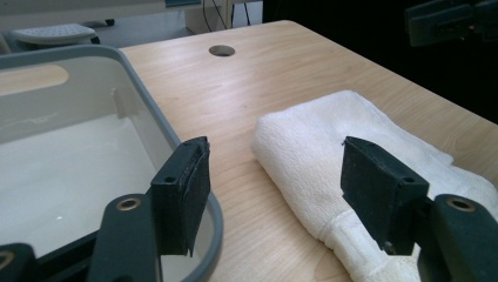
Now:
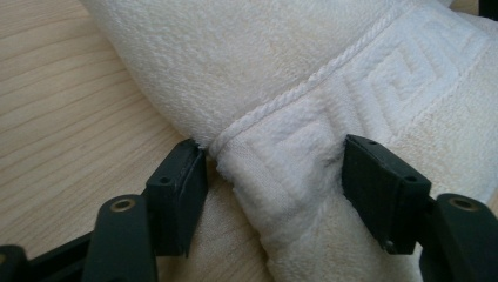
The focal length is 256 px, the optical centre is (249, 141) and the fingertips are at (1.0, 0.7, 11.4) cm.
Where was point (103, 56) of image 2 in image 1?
[262, 183]
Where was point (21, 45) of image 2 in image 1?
[227, 177]
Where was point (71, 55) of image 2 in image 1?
[248, 182]
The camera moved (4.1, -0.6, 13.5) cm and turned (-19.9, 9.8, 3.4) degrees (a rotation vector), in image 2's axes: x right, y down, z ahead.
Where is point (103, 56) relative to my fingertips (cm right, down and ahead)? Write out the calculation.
Match in image 1: (262, 183)
Lens distortion: small
Corrected for the turn = (262, 183) rotated by (19.9, -9.8, -3.4) degrees = (217, 93)
Disparity in x = 217 - 103 = 114 px
Pixels from centre = 217 - 249 = -32 px
Depth = (focal length * move right - pixels from centre * move ahead) / disparity = (256 * 4.1 - (-32) * 13.5) / 114 = (1049.6 - (-432)) / 114 = 1481.6 / 114 = 13.0 cm
Right of the camera = (x - centre x) * depth / focal length = (103 - 249) * 13.0 / 256 = -7.4 cm
Down from the camera = (y - centre y) * depth / focal length = (56 - 141) * 13.0 / 256 = -4.3 cm
Offset = (right, down, depth) - fingertips = (-7.4, -4.3, 13.0) - (1.0, 0.7, 11.4) = (-8.4, -5.0, 1.6) cm
Between the fingers? no
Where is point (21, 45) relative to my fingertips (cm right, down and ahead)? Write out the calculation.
Match in image 1: (227, 177)
Lens distortion: small
Corrected for the turn = (227, 177) rotated by (19.9, -9.8, -3.4) degrees = (180, 89)
Disparity in x = 180 - 21 = 159 px
Pixels from centre = 180 - 249 = -69 px
Depth = (focal length * move right - pixels from centre * move ahead) / disparity = (256 * 4.1 - (-69) * 13.5) / 159 = (1049.6 - (-931.5)) / 159 = 1981.1 / 159 = 12.5 cm
Right of the camera = (x - centre x) * depth / focal length = (21 - 249) * 12.5 / 256 = -11.1 cm
Down from the camera = (y - centre y) * depth / focal length = (45 - 141) * 12.5 / 256 = -4.7 cm
Offset = (right, down, depth) - fingertips = (-11.1, -4.7, 12.5) - (1.0, 0.7, 11.4) = (-12.1, -5.4, 1.1) cm
Between the fingers? no
